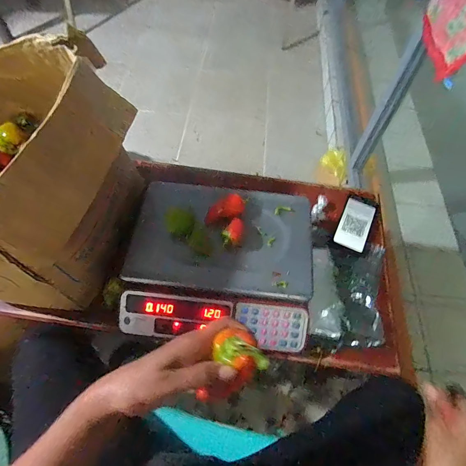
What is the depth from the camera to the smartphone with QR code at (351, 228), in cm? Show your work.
Edge pixels: (363, 201), (346, 248)
Physical span across the view ≈ 11.9 cm
Span in the image = √((363 − 346)² + (248 − 201)²) = 50 px
Focal length ≈ 310 px
Depth = focal length × physical span ÷ span in the image = 310 × 11.9 ÷ 50 = 73.8 cm
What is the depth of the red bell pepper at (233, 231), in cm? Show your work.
Edge pixels: (234, 217), (234, 246)
Physical span across the view ≈ 5.3 cm
Span in the image = 246 − 217 = 29 px
Depth = focal length × physical span ÷ span in the image = 310 × 5.3 ÷ 29 = 56.7 cm
